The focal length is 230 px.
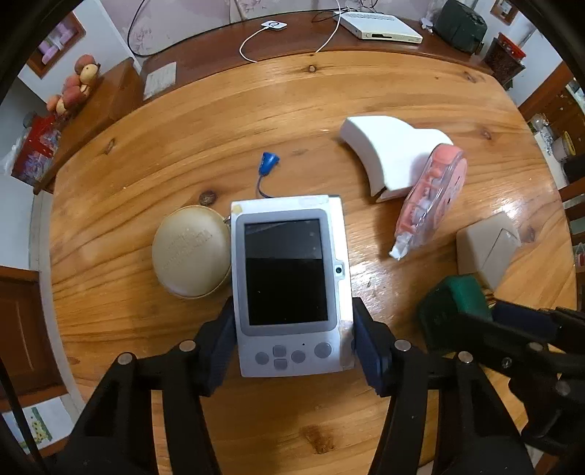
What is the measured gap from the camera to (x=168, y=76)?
526mm

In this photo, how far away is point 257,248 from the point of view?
104 millimetres

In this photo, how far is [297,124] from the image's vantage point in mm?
144

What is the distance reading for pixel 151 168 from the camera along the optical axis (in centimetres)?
14.1

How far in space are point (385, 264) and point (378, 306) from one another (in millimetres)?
26

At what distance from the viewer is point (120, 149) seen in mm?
146

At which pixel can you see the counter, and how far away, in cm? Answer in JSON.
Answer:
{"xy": [329, 91], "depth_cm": 15.0}

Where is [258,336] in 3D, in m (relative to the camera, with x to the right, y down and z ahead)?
(-0.016, 0.043, 0.097)

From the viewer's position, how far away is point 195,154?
0.142 metres

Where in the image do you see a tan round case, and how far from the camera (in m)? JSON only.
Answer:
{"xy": [190, 252], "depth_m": 0.113}

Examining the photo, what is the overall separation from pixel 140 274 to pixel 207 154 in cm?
9.6

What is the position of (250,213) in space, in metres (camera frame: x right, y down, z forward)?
(-0.021, -0.015, 0.106)

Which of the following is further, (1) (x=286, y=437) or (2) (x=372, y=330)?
(1) (x=286, y=437)

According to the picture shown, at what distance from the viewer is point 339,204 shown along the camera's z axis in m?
0.109

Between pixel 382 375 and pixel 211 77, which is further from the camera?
pixel 211 77

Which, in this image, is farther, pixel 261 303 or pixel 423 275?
pixel 423 275

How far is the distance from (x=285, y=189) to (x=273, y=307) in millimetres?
73

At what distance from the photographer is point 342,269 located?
0.104 meters

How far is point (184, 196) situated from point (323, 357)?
12.9cm
